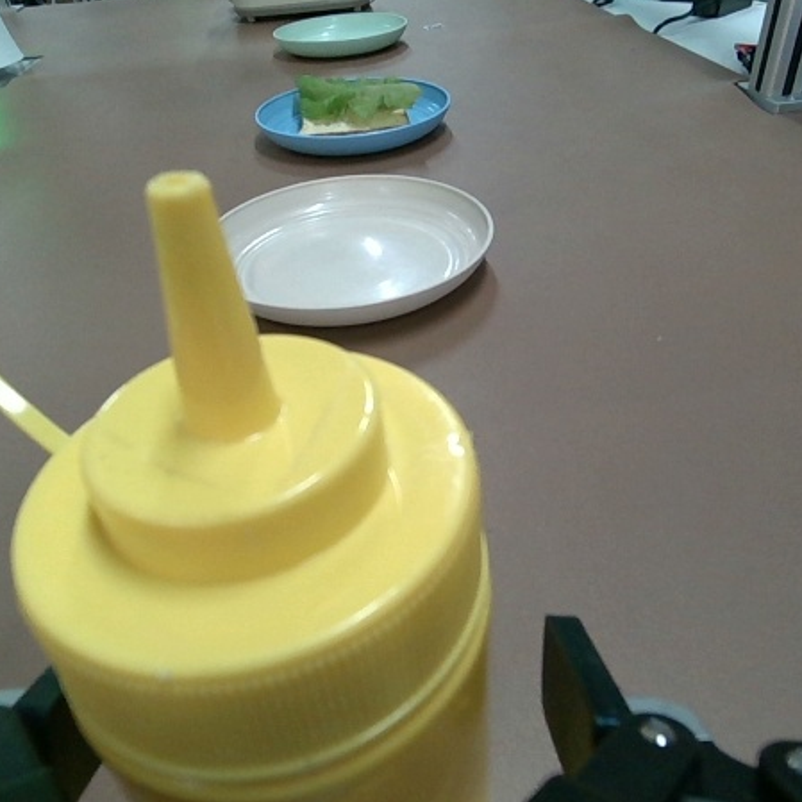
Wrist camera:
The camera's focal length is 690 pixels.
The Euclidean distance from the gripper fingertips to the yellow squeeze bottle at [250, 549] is 0.083 meters.
